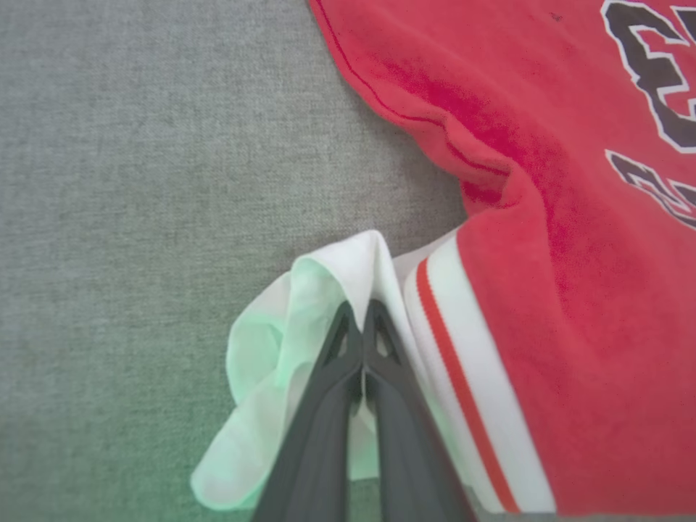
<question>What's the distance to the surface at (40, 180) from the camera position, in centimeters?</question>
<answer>11.4</answer>
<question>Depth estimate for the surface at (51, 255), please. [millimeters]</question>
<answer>109</answer>
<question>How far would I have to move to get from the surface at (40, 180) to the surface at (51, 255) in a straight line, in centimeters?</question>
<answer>2.6</answer>
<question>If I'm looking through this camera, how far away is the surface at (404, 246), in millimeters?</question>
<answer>114</answer>
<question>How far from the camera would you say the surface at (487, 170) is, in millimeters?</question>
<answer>104</answer>
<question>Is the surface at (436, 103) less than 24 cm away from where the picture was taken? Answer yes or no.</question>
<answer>Yes.</answer>
